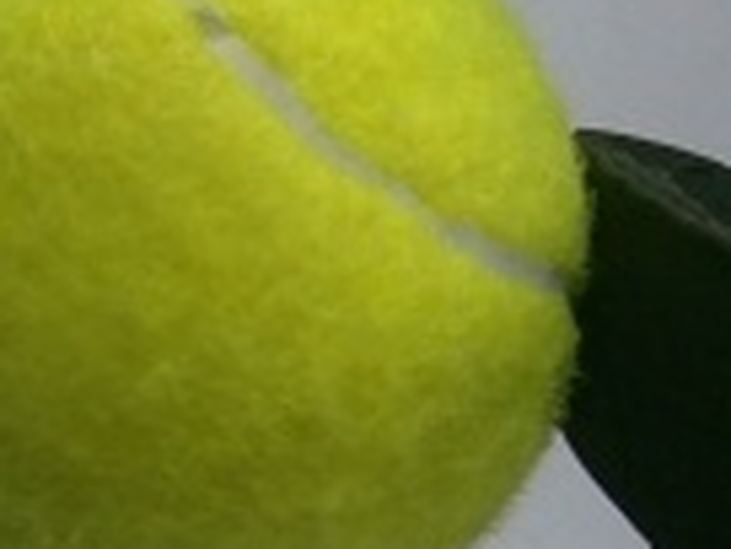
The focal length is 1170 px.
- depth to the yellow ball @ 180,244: 0.080 metres
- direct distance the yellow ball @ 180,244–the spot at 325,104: 0.014 metres
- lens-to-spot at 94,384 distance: 0.081 metres
